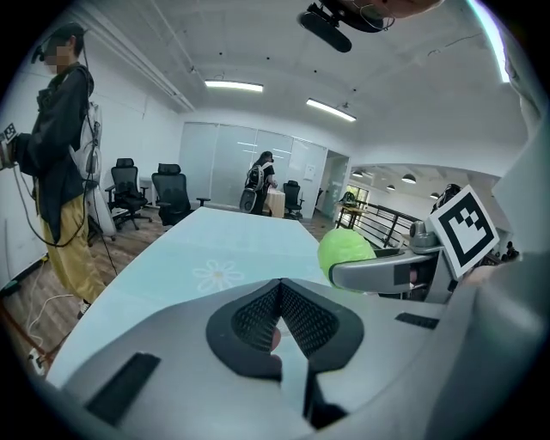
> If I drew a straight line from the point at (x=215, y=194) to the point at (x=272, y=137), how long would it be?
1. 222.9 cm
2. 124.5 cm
1.
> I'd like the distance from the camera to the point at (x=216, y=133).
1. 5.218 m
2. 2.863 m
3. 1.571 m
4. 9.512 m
2.
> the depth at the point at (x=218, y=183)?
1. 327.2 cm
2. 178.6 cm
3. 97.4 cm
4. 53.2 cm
1.
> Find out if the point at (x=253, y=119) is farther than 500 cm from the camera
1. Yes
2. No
2.
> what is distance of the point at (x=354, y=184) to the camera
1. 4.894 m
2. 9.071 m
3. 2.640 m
1.
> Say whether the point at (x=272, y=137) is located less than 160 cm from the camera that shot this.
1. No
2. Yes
1.
